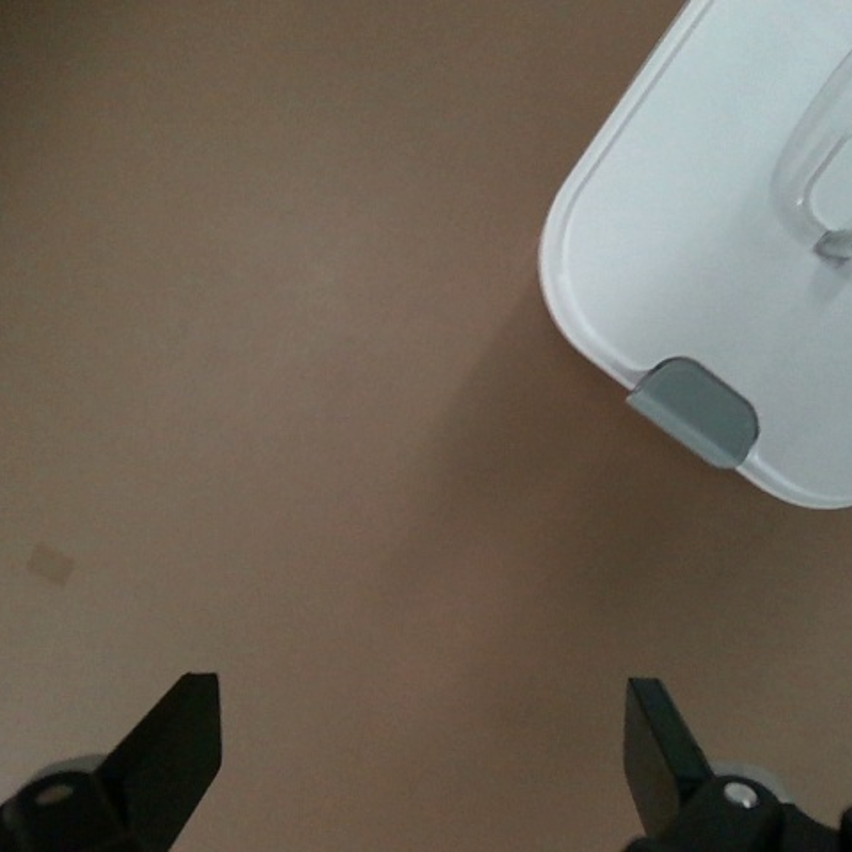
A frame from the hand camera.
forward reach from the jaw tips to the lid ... 18 cm
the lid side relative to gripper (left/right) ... Right
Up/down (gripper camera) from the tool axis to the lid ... Up
